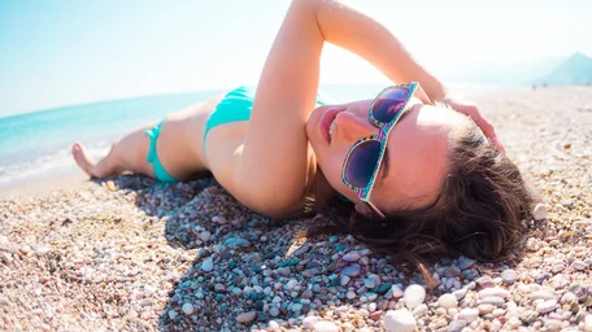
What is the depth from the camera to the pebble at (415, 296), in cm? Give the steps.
Opposite edges: (413, 283), (413, 308)
Actual size across the line of sight: about 2.4 cm
Apparent size = 308 - 283 = 25 px
Focal length: about 540 px
Distance = focal length * actual size / apparent size = 540 * 2.4 / 25 = 51.8 cm
